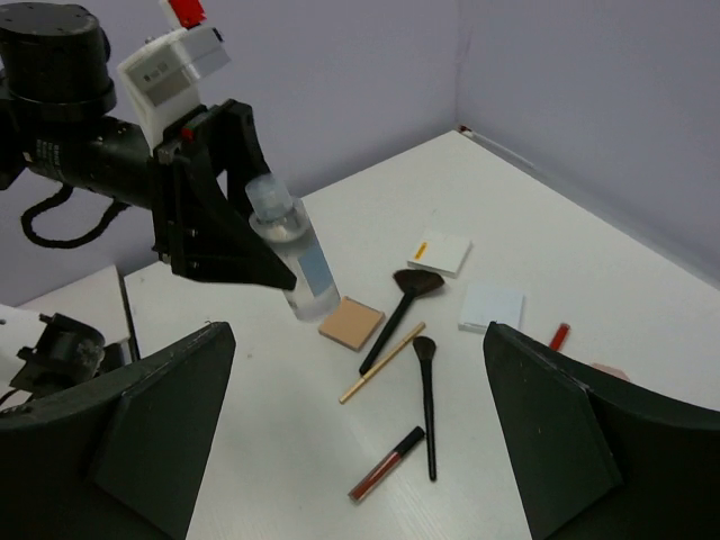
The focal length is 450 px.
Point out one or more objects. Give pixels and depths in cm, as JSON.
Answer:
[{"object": "fan brush", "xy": [403, 307], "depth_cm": 60.2}, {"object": "wooden pencil", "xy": [383, 362], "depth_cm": 55.3}, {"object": "bottle", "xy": [298, 259], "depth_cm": 31.9}]

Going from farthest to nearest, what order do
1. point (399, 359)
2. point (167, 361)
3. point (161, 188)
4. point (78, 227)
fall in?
point (78, 227) > point (399, 359) > point (161, 188) > point (167, 361)

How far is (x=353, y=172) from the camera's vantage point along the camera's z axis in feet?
2.960

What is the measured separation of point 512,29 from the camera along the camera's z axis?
709 millimetres

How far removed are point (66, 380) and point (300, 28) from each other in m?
0.584

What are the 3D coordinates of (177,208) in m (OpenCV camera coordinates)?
(-0.114, -0.038, 0.282)

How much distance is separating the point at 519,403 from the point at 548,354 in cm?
1.7

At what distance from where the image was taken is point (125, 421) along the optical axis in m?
0.081

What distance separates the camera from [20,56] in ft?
0.800

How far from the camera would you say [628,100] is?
590 mm

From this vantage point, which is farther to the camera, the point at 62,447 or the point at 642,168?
the point at 642,168

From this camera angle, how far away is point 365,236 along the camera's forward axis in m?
0.728

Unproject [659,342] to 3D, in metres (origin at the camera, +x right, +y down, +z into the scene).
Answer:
(0.360, 0.088, 0.520)

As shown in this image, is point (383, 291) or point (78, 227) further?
point (78, 227)

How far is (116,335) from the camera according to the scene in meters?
0.647

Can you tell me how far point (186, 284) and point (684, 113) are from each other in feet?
2.391

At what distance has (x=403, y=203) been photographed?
777 millimetres
